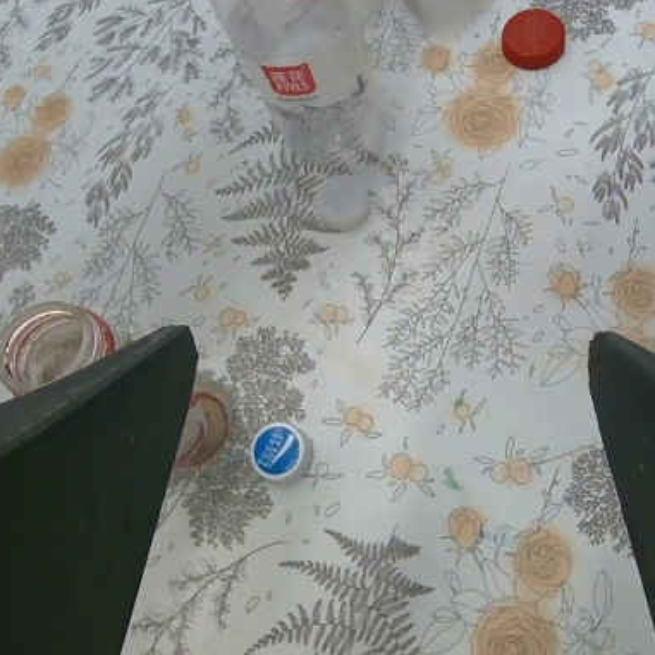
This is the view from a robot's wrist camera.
<question>To place a cup beside the bottle located at [303, 55] on the side away from the red cap located at [533, 38], should it go left or right of the bottle located at [303, 55] in the image?</question>
<answer>left</answer>
<question>To guide a person at the camera from the red cap located at [533, 38] to the bottle located at [303, 55], do I say go left or right?</question>
<answer>left</answer>
